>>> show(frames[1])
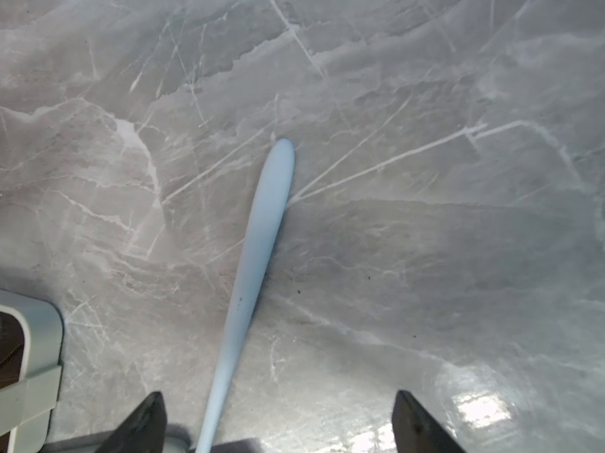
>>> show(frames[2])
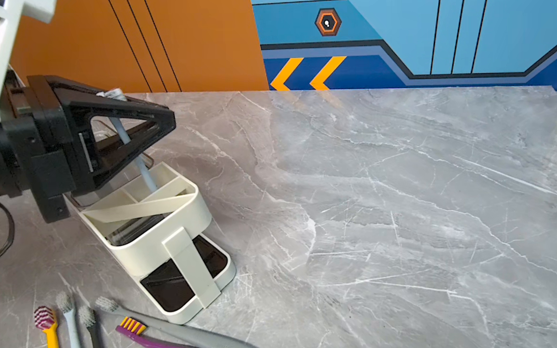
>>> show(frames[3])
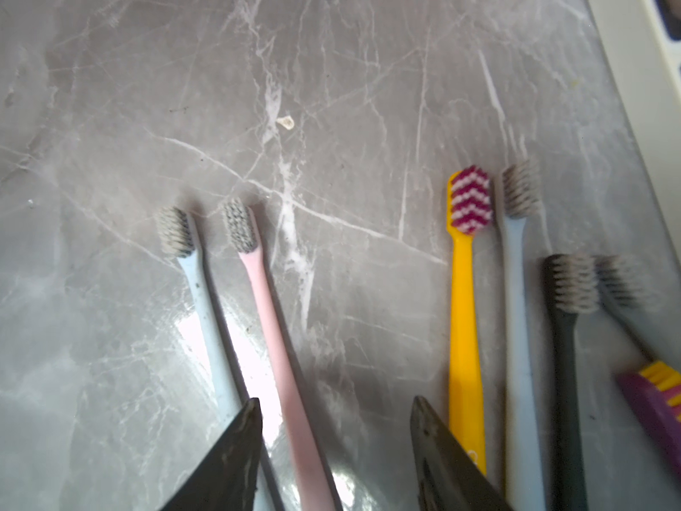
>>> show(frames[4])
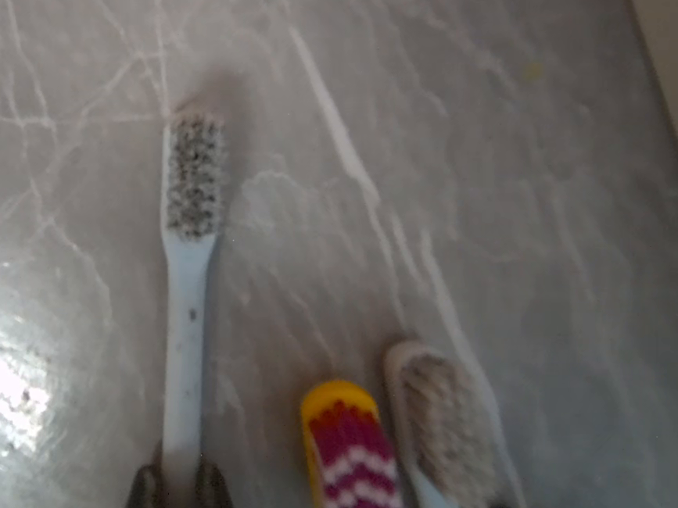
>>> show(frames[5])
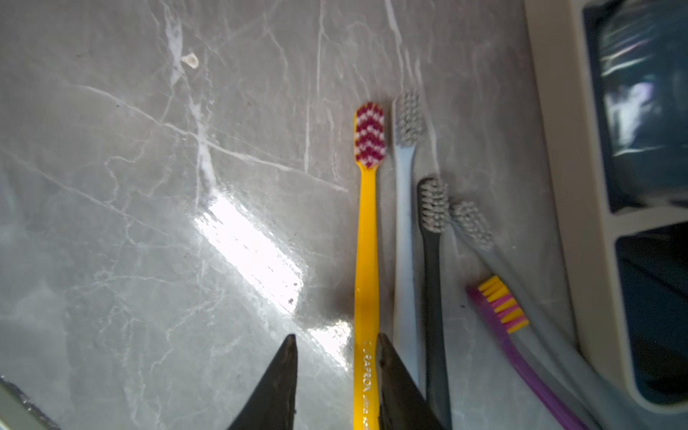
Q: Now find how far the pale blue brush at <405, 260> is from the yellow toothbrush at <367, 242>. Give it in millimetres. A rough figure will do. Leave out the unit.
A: 21
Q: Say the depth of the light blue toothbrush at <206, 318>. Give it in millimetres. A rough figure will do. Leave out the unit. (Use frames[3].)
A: 120
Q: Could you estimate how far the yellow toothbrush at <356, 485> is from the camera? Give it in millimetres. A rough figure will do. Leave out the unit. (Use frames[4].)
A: 88
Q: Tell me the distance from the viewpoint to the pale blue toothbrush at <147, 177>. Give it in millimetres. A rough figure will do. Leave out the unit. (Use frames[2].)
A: 327
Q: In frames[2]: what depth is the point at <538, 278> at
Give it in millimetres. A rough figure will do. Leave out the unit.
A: 278
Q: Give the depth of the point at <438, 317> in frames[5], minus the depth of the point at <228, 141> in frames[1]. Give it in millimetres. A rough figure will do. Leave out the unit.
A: -45
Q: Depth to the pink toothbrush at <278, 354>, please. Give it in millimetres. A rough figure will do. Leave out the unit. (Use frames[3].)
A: 116
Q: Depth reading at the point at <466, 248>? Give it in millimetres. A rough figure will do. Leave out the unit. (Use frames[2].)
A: 320
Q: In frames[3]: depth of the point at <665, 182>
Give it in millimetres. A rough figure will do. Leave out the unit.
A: 112
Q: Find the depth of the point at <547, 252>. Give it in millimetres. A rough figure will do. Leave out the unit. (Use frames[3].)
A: 117
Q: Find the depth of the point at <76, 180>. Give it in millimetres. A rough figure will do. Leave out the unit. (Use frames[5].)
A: 121
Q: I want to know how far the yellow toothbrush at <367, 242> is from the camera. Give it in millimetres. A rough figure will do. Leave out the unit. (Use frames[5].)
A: 109
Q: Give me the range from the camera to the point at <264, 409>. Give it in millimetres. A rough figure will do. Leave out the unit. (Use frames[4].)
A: 99
